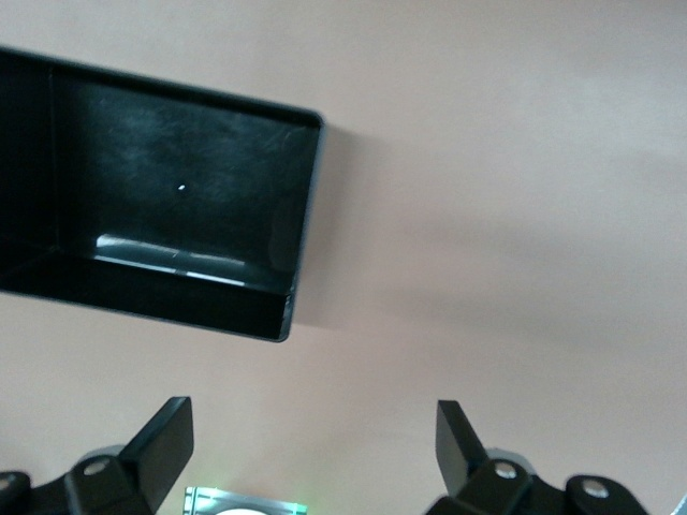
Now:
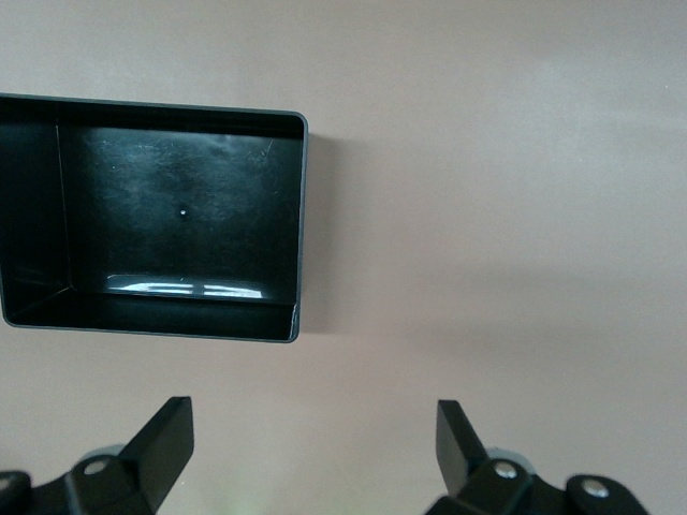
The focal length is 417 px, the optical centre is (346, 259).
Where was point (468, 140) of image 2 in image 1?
[490, 152]
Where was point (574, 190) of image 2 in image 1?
[588, 218]
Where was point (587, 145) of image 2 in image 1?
[610, 174]
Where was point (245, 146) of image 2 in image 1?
[255, 127]
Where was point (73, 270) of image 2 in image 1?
[61, 232]
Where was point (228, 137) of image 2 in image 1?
[237, 116]
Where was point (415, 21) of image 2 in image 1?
[456, 16]
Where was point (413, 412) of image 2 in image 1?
[391, 408]
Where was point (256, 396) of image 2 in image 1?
[239, 376]
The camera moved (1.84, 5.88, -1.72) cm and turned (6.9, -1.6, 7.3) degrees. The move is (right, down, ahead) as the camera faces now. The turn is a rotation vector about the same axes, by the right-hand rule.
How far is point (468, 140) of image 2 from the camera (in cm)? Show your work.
Same point in image 1: (490, 152)
Lens distortion: small
Without the rotation = (490, 152) rotated by (-6.9, 1.6, -7.3) degrees = (488, 186)
Shift in y = 186 − 140 = 46 px
Pixels from centre = 186 − 259 = -73 px
Depth = (focal length × move down − pixels from centre × move ahead) / shift = (417 × 5.88 − (-73) × (-1.72)) / 46 = (2451.96 − 125.56) / 46 = 2326.4 / 46 = 50.6 cm
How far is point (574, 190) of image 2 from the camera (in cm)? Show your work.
Same point in image 1: (588, 218)
Lens distortion: small
Without the rotation = (588, 218) rotated by (-6.9, 1.6, -7.3) degrees = (597, 237)
Shift in y = 237 − 190 = 47 px
Pixels from centre = 237 − 259 = -22 px
Depth = (focal length × move down − pixels from centre × move ahead) / shift = (417 × 5.88 − (-22) × (-1.72)) / 47 = (2451.96 − 37.84) / 47 = 2414.12 / 47 = 51.4 cm
